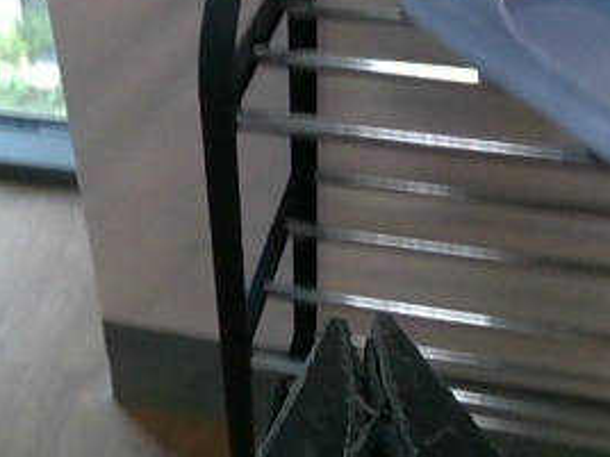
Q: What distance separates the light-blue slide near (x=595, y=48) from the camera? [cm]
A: 40.5
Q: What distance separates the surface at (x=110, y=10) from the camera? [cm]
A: 62.3
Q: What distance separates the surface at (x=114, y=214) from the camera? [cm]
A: 76.3
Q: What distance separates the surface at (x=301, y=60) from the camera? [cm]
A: 44.0
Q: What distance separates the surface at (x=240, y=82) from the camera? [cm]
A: 40.9
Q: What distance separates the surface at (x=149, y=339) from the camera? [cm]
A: 88.4
